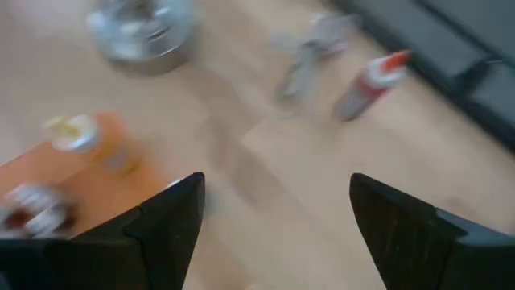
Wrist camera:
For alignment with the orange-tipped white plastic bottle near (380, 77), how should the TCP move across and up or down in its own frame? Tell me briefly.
Correction is 110 mm right and 29 mm up.
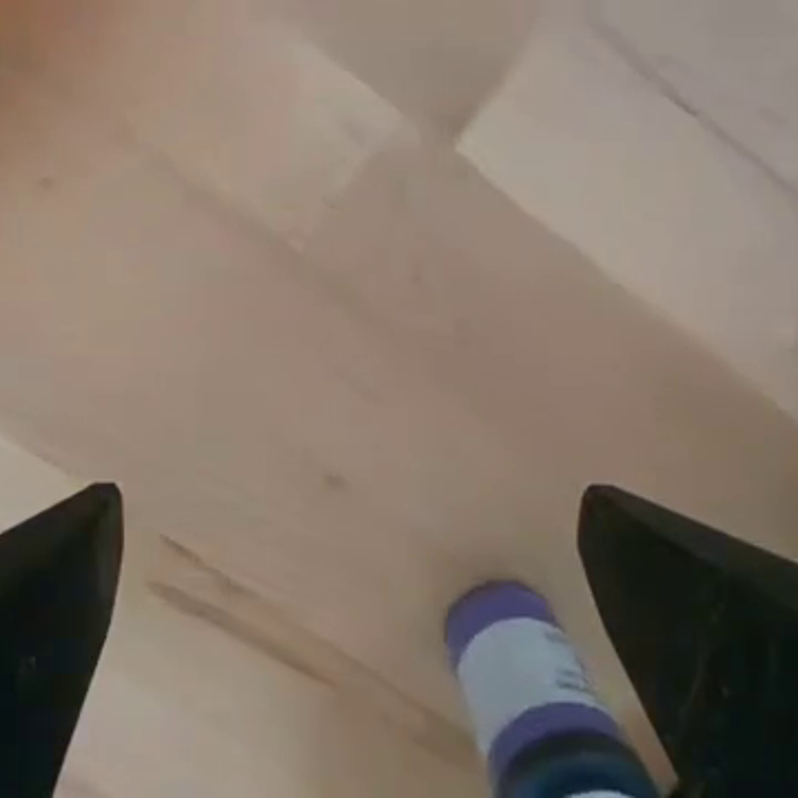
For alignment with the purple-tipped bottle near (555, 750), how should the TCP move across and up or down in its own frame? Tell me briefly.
Correction is 46 mm right and 73 mm down.
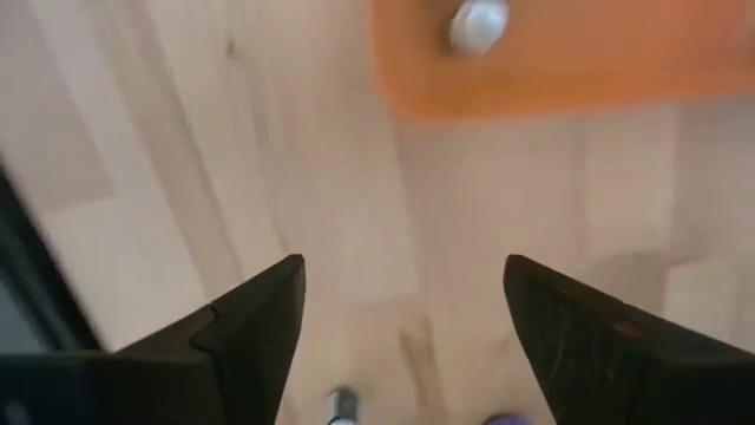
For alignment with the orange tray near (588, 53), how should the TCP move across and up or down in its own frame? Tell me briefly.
Correction is 87 mm right and 63 mm up.
